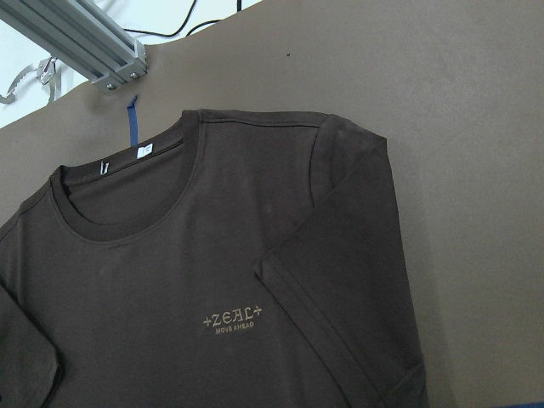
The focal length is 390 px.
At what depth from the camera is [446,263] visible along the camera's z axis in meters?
0.28

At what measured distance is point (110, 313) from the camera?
37.4cm

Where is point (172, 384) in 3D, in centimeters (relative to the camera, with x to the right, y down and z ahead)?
(-8.4, 15.3, 33.0)

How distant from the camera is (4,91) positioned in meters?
0.74

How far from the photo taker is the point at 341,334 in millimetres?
291

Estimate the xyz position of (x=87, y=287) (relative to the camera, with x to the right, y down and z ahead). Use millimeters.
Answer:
(-185, 85, 393)

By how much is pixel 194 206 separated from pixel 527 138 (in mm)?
276

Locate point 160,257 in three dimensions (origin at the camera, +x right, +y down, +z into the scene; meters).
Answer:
(-0.106, 0.052, 0.370)

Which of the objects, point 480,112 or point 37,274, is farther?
point 37,274

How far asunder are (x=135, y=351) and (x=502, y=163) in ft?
1.11

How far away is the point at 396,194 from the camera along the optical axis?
0.31 meters

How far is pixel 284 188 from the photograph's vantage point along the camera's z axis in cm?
34.2

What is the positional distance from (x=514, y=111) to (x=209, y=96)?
271mm

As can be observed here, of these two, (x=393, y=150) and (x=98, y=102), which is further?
(x=98, y=102)

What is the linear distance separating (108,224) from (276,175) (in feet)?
0.62

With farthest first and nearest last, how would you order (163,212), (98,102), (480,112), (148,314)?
(98,102) > (163,212) > (148,314) > (480,112)

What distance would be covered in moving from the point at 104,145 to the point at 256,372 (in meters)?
0.30

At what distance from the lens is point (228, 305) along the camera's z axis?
0.33 metres

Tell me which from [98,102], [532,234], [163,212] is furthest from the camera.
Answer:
[98,102]

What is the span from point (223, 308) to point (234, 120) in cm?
17.6

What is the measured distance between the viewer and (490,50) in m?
0.31

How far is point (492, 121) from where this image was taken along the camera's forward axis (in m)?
0.29

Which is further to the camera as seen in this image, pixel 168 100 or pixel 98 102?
pixel 98 102
